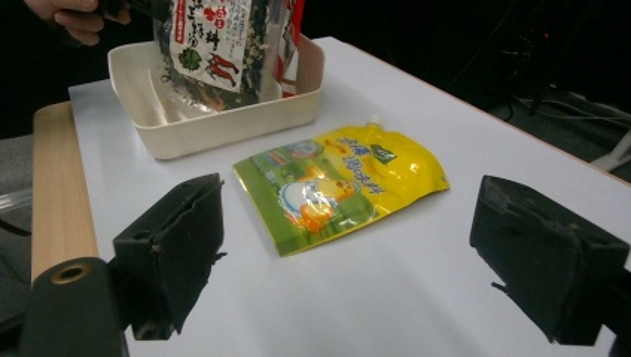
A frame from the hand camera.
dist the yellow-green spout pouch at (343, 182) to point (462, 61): 137.6 cm.
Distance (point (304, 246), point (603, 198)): 31.7 cm.
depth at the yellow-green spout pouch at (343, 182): 31.7 cm.
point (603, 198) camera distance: 33.5 cm.
